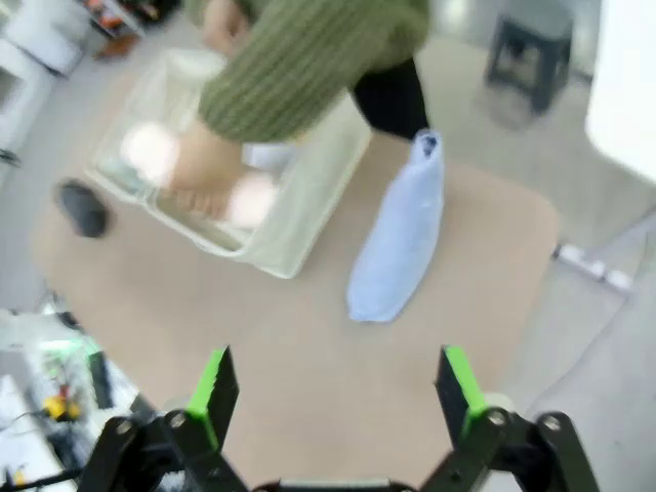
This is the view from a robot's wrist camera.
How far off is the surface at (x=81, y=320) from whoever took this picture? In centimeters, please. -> 69 centimeters
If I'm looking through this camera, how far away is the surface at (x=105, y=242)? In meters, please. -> 0.72 meters
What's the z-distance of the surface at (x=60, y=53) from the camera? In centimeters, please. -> 265 centimeters
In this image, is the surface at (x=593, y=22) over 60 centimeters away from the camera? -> yes
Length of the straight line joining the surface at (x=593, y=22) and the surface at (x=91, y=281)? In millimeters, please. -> 2448 millimeters
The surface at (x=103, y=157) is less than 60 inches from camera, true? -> yes
